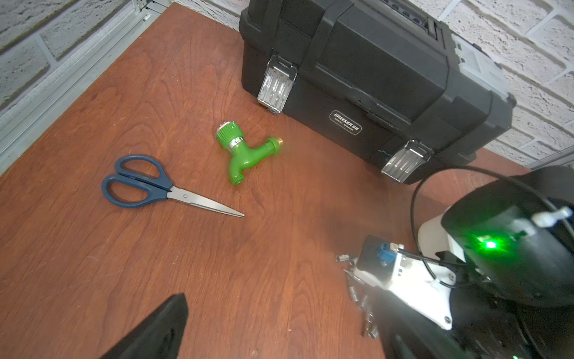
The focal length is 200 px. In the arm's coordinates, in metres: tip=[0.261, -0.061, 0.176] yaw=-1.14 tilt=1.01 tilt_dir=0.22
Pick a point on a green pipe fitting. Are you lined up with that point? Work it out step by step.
Green pipe fitting: pixel (246, 157)
Going straight down, the gripper lands at: (237, 302)
Offset right in the image ≈ -0.009 m, ignoring height (the point only appears right of the landing spot because of the viewpoint)
Offset up in the image ≈ 0.175 m
Image right, in the arm's axes = (cos(yaw), sin(yaw)) = (cos(-1.14), sin(-1.14)) = (0.418, -0.909)
Image up, in the arm's axes = (-sin(yaw), cos(yaw)) = (0.909, 0.418)
Move = offset right × image right + offset up × image up = -0.009 × (0.418, -0.909) + 0.175 × (0.909, 0.418) = (0.155, 0.081) m
Target = tip + move = (0.261, -0.061) + (0.155, 0.081) = (0.416, 0.020) m
Length of the move = √(0.155² + 0.081²) = 0.175 m
Lined up (within 0.02 m)? 0.175 ≥ 0.02, so no
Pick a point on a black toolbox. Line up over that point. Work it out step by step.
Black toolbox: pixel (365, 69)
Going straight down, the gripper lands at: (237, 302)
Offset right in the image ≈ 0.130 m
Offset up in the image ≈ 0.265 m
Image right, in the arm's axes = (cos(yaw), sin(yaw)) = (cos(-1.14), sin(-1.14)) = (0.418, -0.909)
Image up, in the arm's axes = (-sin(yaw), cos(yaw)) = (0.909, 0.418)
Move = offset right × image right + offset up × image up = 0.130 × (0.418, -0.909) + 0.265 × (0.909, 0.418) = (0.295, -0.007) m
Target = tip + move = (0.261, -0.061) + (0.295, -0.007) = (0.556, -0.068) m
Length of the move = √(0.295² + (-0.007)²) = 0.295 m
Already lined up (within 0.02 m)? 0.295 ≥ 0.02, so no
